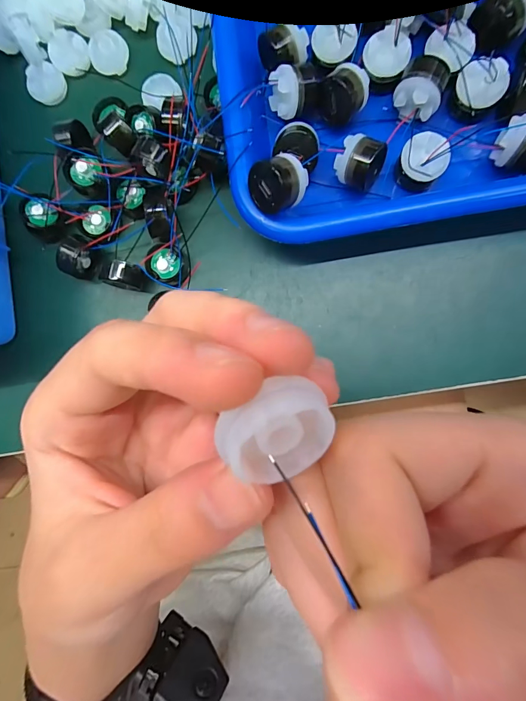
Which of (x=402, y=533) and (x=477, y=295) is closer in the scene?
(x=402, y=533)

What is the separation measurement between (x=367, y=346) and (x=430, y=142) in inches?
3.80

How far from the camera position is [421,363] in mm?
182

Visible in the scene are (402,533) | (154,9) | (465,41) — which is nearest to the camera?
(402,533)

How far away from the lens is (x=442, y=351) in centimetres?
18.2

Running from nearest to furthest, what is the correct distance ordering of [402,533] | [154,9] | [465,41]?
[402,533] < [465,41] < [154,9]

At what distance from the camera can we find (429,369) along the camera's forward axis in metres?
0.18

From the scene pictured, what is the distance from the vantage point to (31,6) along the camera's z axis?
0.19m

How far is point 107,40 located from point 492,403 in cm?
98.2

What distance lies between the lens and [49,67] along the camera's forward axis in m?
0.20

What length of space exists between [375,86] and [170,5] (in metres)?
0.12

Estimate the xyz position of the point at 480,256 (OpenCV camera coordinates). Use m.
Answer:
(0.108, -0.047, 0.181)

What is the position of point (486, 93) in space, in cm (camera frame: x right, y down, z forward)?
(10.0, -11.5, 16.3)

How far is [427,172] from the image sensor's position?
0.17m

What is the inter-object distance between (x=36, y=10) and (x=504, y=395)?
3.356 feet

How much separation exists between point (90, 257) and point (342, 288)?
134mm

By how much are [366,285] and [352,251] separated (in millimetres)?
19

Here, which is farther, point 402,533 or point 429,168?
point 429,168

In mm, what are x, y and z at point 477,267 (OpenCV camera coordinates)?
(107, -41, 181)

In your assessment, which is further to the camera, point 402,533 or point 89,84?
point 89,84

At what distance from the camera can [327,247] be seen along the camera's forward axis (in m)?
0.19

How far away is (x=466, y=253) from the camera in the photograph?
18.1 cm

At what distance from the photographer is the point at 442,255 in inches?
7.13
